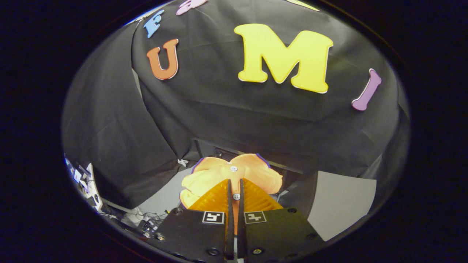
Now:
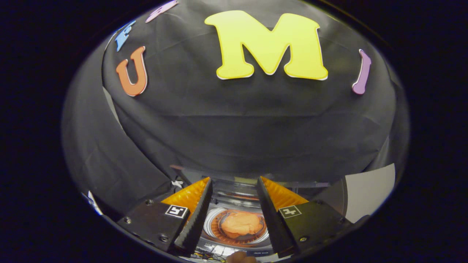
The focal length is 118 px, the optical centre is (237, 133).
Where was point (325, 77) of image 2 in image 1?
[325, 91]
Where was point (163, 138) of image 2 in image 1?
[181, 118]
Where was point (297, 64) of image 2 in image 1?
[302, 78]
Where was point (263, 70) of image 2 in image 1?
[274, 79]
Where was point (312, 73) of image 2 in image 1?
[314, 86]
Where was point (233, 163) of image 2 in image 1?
[237, 149]
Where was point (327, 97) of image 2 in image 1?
[325, 107]
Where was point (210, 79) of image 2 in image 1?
[232, 78]
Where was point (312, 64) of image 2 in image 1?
[315, 79]
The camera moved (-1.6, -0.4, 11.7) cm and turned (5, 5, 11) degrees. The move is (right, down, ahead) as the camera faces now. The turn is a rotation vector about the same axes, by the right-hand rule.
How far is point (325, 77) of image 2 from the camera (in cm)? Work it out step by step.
In image 1: (325, 91)
Lens distortion: too large to triangulate
Estimated depth ≈ 26.1 cm
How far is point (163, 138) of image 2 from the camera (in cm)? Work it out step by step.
In image 1: (181, 118)
Lens distortion: too large to triangulate
Estimated depth ≈ 70.4 cm
